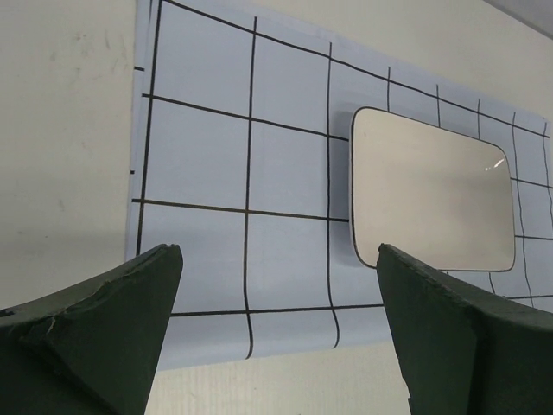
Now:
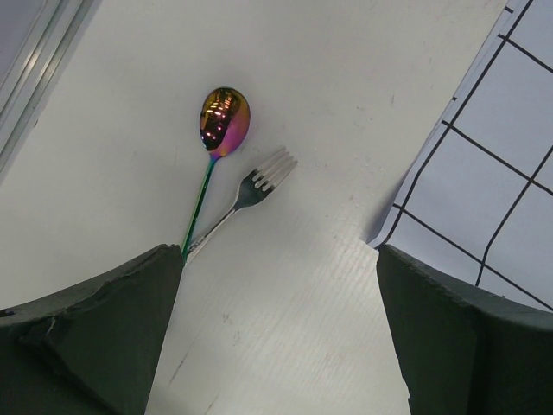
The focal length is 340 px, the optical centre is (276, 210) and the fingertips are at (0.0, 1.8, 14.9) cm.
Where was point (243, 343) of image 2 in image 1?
out of view
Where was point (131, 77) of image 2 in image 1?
out of view
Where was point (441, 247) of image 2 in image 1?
[205, 324]
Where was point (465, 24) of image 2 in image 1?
[101, 95]
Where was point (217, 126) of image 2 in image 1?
out of view
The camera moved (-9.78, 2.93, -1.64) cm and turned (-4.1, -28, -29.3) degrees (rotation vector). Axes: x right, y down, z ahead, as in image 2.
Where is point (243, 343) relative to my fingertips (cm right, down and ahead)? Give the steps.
Same point in image 1: out of view, so can't triangulate
Depth by eye: about 28.9 cm
Right of the camera = (x - centre x) * depth / focal length = (243 - 276) * 28.9 / 340 = -2.8 cm
Down from the camera = (y - centre y) * depth / focal length = (343 - 210) * 28.9 / 340 = 11.3 cm
From the fingertips = (right, down, depth) - fingertips = (-2.8, 11.3, 28.9) - (0.0, 1.8, 14.9) = (-2.8, 9.5, 14.0) cm
Between the fingers? no
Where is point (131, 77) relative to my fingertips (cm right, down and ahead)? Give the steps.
Same point in image 1: out of view, so can't triangulate
Depth by eye: about 27.6 cm
Right of the camera: about -11.9 cm
Down from the camera: about -11.0 cm
From the fingertips = (right, down, depth) - fingertips = (-11.9, -11.0, 27.6) - (0.0, 1.8, 14.9) = (-11.9, -12.8, 12.7) cm
Between the fingers? no
